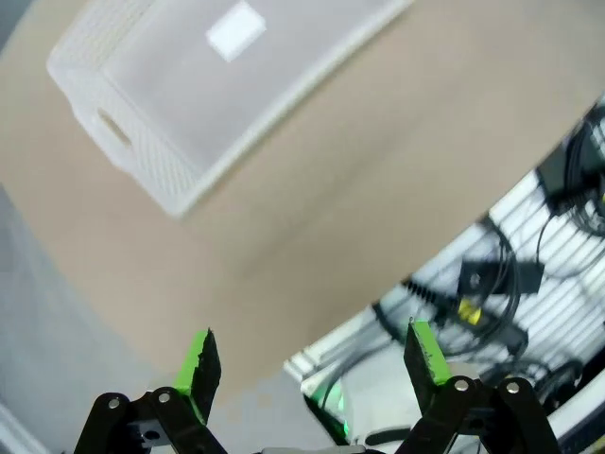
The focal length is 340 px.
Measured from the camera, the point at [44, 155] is 13.4 in away.
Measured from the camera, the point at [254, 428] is 54.2 in away.
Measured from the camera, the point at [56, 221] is 14.4 in away.
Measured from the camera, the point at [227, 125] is 12.4 in away.
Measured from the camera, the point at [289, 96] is 11.9 in away.
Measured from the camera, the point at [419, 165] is 12.1 in away.
